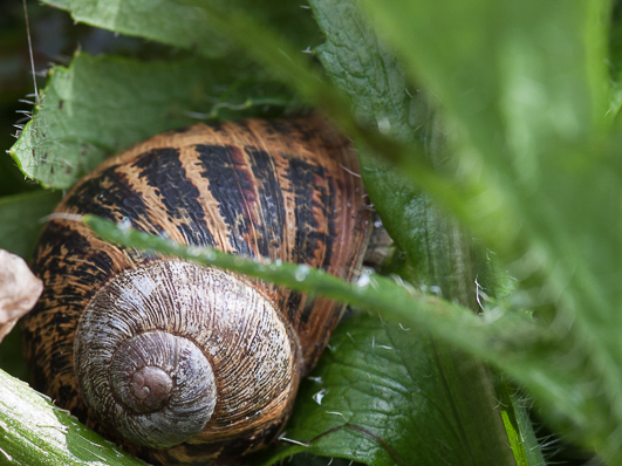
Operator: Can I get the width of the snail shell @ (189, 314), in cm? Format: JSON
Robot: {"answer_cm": 3.1}
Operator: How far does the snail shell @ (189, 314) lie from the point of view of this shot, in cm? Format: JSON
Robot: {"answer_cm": 10.4}
